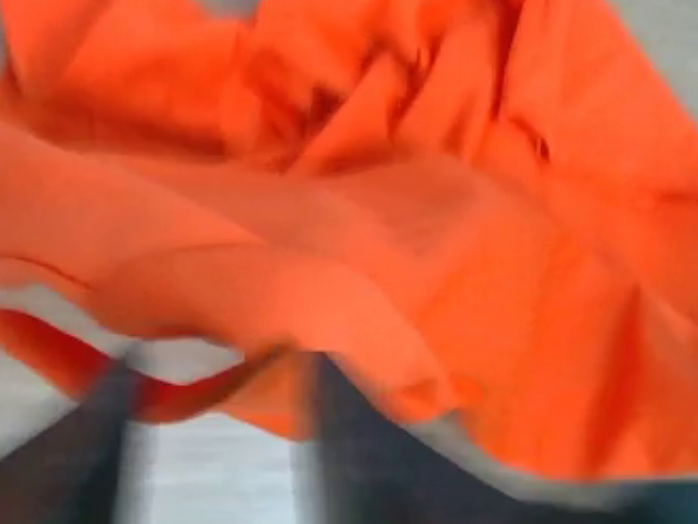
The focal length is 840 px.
How far from the camera would you say pixel (411, 160) is? Roughly is fine. Tell me briefly.
Answer: It's 42 centimeters away.
I'd like to know which is nearer the camera: pixel (558, 37) or pixel (682, 45). Tell me briefly.
Answer: Pixel (558, 37) is in front.
Calculate the distance from pixel (173, 107) to pixel (682, 45). Roughly is fine. Tell me briefly.
Answer: approx 34 centimeters
please estimate depth for pixel (173, 107)
Roughly is fine. Tell me briefly.
Answer: Roughly 39 centimeters from the viewpoint.
